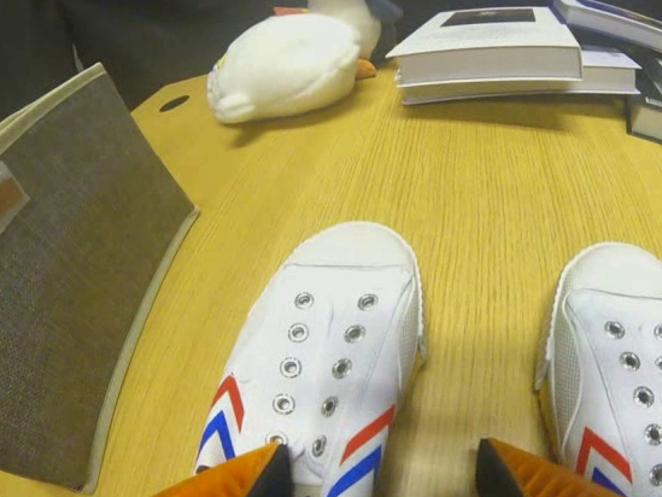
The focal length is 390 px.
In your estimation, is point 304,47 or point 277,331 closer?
point 277,331

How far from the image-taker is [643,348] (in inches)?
4.50

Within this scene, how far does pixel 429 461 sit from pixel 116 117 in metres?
0.297

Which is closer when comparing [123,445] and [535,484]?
[535,484]

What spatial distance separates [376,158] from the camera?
319mm

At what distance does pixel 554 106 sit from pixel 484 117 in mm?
76

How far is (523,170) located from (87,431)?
0.363 metres

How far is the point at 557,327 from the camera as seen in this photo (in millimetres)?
144

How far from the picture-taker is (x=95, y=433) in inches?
7.65

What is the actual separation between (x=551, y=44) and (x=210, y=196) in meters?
0.326

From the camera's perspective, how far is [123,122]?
0.765 feet

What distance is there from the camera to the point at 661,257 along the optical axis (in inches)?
7.15

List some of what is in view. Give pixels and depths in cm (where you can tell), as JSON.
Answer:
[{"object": "round wooden desk", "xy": [517, 197], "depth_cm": 24.8}, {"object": "lidded grey storage box", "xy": [23, 293]}, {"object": "white duck", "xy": [282, 66], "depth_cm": 34.8}]

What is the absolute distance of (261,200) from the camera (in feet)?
1.060

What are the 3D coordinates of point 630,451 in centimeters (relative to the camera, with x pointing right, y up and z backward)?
(9.8, -7.5, -8.6)

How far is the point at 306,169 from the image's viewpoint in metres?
0.335

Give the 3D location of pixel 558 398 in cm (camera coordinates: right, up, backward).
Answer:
(8.7, -6.5, -12.4)

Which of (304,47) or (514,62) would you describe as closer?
(514,62)
